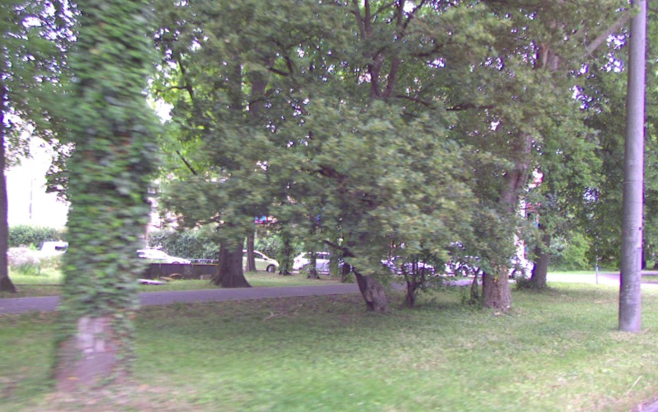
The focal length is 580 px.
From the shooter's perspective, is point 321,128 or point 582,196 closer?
point 321,128

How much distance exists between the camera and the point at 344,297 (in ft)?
55.7

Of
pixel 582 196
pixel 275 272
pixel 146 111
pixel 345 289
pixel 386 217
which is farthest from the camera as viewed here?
pixel 275 272

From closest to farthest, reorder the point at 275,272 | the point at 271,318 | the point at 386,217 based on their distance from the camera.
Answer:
the point at 386,217 → the point at 271,318 → the point at 275,272

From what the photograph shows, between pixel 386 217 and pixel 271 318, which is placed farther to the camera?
pixel 271 318

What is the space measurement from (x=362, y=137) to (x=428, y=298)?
38.9ft

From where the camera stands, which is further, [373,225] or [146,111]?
[373,225]

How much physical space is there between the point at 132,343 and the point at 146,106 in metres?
4.71

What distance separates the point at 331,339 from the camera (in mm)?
9253

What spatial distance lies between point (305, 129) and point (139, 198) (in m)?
4.11

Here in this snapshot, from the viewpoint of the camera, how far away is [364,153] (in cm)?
750

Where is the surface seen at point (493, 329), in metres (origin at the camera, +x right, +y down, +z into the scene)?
(3.01, 2.23, 11.37)

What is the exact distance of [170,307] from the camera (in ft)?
41.2

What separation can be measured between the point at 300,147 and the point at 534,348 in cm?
451

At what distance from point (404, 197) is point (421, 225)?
25.4 inches

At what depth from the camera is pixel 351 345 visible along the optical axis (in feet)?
29.4

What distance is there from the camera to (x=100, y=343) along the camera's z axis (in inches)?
305

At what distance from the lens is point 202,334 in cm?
936

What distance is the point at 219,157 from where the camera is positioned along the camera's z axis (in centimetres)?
1070

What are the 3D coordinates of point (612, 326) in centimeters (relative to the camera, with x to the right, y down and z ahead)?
(522, 221, 1181)

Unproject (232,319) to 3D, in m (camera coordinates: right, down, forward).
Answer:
(-1.96, 2.22, 11.61)

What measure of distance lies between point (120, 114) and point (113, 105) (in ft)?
0.29

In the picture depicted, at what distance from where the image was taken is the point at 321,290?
59.7ft
